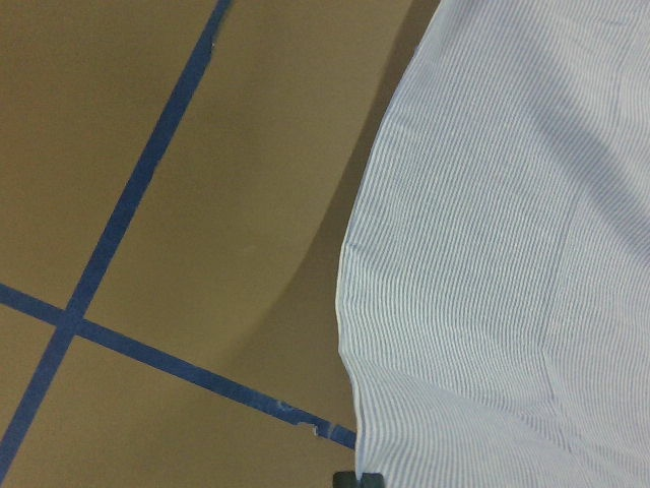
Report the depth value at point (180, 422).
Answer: 26.0 centimetres.
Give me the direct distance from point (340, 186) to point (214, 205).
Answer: 6.8 centimetres.
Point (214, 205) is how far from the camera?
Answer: 25.1 centimetres.
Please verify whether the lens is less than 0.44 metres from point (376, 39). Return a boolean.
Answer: True
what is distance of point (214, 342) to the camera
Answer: 26.0 centimetres.
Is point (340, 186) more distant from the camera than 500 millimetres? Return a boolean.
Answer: False
